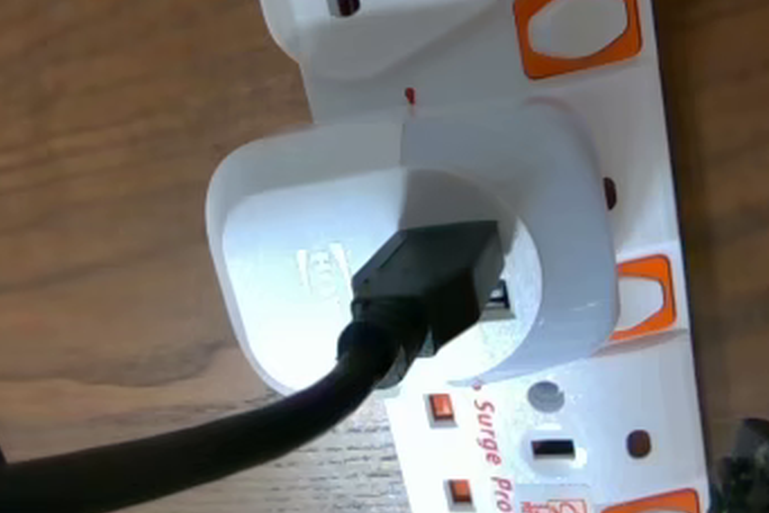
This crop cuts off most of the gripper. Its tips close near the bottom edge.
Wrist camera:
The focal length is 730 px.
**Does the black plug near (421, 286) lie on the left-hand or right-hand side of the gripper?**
right

